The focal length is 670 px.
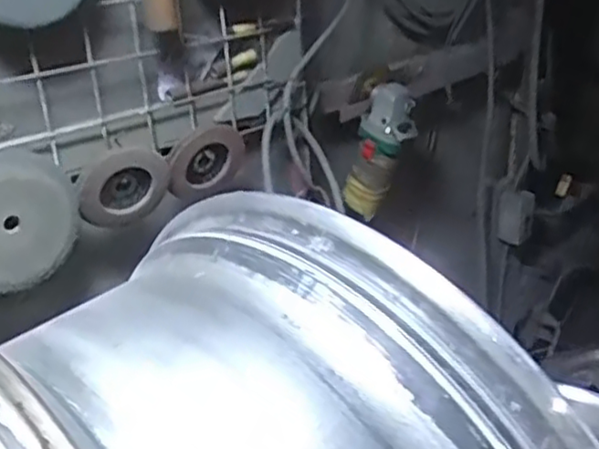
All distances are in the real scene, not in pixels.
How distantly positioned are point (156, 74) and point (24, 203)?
0.595 ft

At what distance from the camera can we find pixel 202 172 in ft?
2.35

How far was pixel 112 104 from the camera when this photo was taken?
637mm

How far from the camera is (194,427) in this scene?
29.5 cm

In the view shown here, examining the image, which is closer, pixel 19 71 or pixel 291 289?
pixel 291 289

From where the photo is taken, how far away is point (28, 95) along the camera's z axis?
58.2cm

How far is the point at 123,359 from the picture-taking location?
1.085 ft

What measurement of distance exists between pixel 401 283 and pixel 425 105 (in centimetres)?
70.2

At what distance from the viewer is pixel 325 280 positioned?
0.36 m

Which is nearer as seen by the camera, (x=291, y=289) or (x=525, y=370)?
(x=525, y=370)

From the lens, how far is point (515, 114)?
118.4cm

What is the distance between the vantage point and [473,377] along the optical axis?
324 mm

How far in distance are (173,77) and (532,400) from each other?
0.49 metres

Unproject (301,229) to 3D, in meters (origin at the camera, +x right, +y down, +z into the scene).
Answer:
(0.001, 0.003, 0.394)

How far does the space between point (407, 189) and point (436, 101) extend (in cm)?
18.9

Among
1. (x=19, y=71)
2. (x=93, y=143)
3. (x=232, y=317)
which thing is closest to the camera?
(x=232, y=317)

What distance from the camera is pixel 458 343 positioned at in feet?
1.09

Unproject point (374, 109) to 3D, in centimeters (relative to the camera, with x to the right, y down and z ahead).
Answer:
(9.9, -15.1, 88.5)

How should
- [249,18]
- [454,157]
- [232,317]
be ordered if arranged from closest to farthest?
1. [232,317]
2. [249,18]
3. [454,157]

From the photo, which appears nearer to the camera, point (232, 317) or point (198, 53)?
point (232, 317)

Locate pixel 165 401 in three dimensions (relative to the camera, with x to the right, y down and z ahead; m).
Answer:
(-0.061, 0.081, 0.306)

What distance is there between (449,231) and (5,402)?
1.01 m

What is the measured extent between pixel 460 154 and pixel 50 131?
690 millimetres
